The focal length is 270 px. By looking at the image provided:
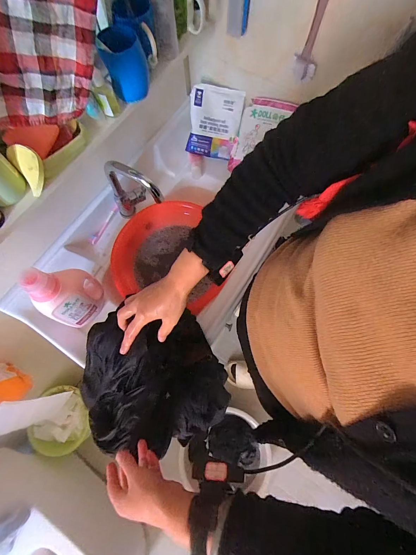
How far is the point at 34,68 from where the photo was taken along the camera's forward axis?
1.082ft

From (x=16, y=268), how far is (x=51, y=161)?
41.9cm

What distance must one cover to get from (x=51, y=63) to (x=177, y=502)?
22.67 inches

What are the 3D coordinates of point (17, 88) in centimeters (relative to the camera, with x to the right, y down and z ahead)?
(-24.3, -24.0, 33.9)

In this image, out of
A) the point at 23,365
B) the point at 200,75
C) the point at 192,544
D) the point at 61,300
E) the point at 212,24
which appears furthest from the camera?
the point at 23,365

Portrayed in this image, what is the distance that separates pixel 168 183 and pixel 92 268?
36.4 cm

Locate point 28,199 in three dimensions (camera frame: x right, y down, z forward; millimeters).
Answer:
(-318, -138, 471)

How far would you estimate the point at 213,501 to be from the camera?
1.094 ft

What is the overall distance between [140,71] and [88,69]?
18.2 cm

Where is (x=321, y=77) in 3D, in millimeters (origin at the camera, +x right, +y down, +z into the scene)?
(269, -475, 634)

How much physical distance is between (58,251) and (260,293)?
1.801ft

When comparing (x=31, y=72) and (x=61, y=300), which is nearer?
(x=31, y=72)

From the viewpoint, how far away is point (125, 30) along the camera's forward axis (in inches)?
18.38

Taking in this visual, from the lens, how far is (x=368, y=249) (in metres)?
0.208

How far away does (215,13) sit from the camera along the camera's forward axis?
0.614 meters

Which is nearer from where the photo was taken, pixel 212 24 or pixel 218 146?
pixel 212 24

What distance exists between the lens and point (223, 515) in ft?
1.059

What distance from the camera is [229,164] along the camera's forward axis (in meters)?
0.838

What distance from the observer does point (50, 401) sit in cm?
75.9

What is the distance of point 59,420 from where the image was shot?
1.053m

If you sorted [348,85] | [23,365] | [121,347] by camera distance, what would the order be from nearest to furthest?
[348,85]
[121,347]
[23,365]

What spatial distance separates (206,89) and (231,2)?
207 mm
